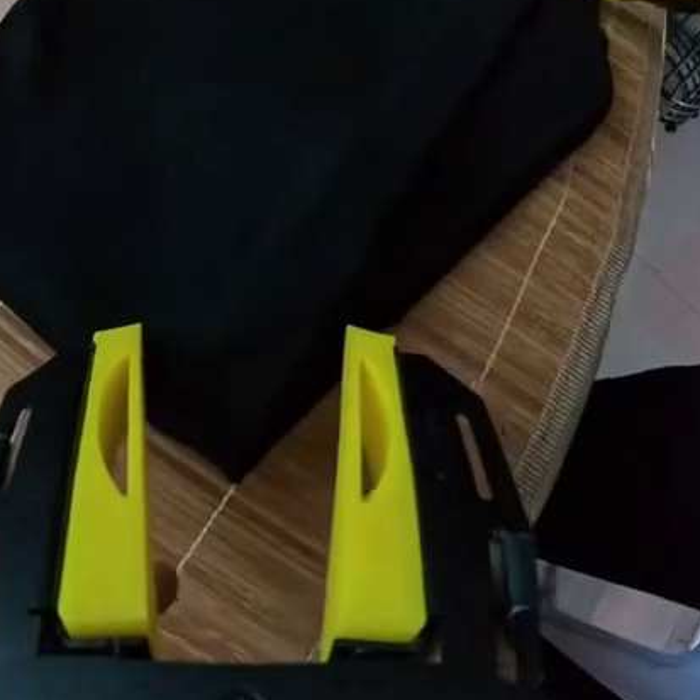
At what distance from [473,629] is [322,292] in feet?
0.50

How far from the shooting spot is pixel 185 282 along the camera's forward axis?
18.9 cm

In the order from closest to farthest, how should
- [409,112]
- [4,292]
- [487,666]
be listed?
[487,666] < [4,292] < [409,112]

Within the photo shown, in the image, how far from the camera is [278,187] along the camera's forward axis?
0.20 meters

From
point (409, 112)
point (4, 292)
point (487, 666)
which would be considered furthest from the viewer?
point (409, 112)

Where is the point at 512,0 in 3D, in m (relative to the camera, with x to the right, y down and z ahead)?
(0.120, -0.225, 0.263)

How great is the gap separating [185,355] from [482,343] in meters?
0.14

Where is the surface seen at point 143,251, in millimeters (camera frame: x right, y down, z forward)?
(-87, -43, 188)

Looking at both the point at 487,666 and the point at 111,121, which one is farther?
the point at 111,121

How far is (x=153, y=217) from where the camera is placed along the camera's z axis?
192 millimetres

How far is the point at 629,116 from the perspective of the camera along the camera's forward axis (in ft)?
0.91

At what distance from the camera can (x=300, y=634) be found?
0.19 metres

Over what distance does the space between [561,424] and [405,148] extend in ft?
0.50

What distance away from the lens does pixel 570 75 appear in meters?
0.26

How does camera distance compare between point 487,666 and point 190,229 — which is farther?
point 190,229

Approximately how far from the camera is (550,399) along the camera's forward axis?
22.8 centimetres

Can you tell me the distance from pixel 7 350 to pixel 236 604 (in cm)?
15.8

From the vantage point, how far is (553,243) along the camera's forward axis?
243mm

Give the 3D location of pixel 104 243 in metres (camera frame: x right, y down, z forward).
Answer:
(-0.105, -0.047, 0.185)

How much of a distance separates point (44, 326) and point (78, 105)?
116 millimetres

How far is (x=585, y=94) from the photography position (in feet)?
0.83

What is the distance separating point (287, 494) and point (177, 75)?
8.19 inches

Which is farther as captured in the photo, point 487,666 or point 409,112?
point 409,112
